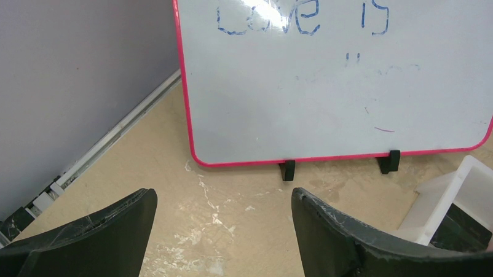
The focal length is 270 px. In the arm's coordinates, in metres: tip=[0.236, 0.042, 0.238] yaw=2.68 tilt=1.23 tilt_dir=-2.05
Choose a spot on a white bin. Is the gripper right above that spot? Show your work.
White bin: pixel (450, 184)
Where the gripper would land: (222, 234)
Offset right in the image ≈ 0.270 m
Offset up in the image ≈ 0.048 m
Image right, in the arm's axes = (cos(yaw), sin(yaw)) = (cos(2.68), sin(2.68)) = (-0.895, 0.445)
Image up, in the arm's axes = (-sin(yaw), cos(yaw)) = (-0.445, -0.895)
Move = offset right · image right + offset up · image up = 0.270 · (-0.895, 0.445) + 0.048 · (-0.445, -0.895) = (-0.263, 0.077) m
Goal = tip + move = (0.236, 0.042) + (-0.263, 0.077) = (-0.027, 0.119) m
Distance to move = √((-0.263)² + 0.077²) = 0.274 m
Lined up (within 0.02 m)? 0.274 ≥ 0.02, so no
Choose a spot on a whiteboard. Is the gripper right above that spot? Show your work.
Whiteboard: pixel (323, 79)
Where the gripper would land: (222, 234)
Offset right in the image ≈ 0.122 m
Offset up in the image ≈ 0.172 m
Image right, in the arm's axes = (cos(yaw), sin(yaw)) = (cos(2.68), sin(2.68)) = (-0.895, 0.445)
Image up, in the arm's axes = (-sin(yaw), cos(yaw)) = (-0.445, -0.895)
Move = offset right · image right + offset up · image up = 0.122 · (-0.895, 0.445) + 0.172 · (-0.445, -0.895) = (-0.186, -0.100) m
Goal = tip + move = (0.236, 0.042) + (-0.186, -0.100) = (0.050, -0.058) m
Distance to move = √((-0.186)² + (-0.100)²) = 0.211 m
Lined up (within 0.02 m)? 0.211 ≥ 0.02, so no
